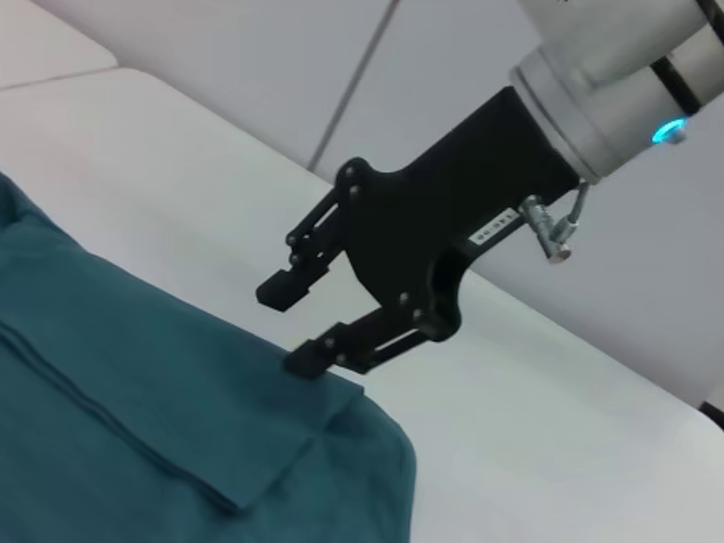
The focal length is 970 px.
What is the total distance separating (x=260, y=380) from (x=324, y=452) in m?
0.05

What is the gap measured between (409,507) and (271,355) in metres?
0.11

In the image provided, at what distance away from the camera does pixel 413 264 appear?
403mm

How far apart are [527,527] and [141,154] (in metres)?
0.36

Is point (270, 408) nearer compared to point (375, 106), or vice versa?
point (270, 408)

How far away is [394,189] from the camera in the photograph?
408mm

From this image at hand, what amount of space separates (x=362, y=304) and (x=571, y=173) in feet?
0.97

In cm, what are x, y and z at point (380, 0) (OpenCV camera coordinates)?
(1.4, -21.0, 76.8)

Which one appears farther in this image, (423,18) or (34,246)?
(423,18)

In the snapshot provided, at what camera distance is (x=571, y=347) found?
0.77m

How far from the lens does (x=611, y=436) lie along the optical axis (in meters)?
0.67

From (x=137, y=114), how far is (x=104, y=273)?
0.26 m

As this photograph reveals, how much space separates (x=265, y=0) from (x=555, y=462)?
1.430 feet

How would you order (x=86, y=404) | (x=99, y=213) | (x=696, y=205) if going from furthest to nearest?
(x=696, y=205) > (x=99, y=213) > (x=86, y=404)

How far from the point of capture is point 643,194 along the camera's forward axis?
752 millimetres

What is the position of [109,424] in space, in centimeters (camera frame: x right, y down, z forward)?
(-11.0, 6.7, 42.1)

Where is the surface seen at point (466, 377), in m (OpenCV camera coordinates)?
(0.068, 0.069, 0.633)

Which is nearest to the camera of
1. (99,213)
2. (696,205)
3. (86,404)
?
(86,404)

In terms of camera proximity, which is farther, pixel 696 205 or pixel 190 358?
pixel 696 205

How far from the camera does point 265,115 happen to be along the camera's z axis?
32.34 inches

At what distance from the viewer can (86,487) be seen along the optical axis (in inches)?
14.99

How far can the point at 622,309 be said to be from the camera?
0.79 metres

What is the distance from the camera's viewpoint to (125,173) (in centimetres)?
64.4
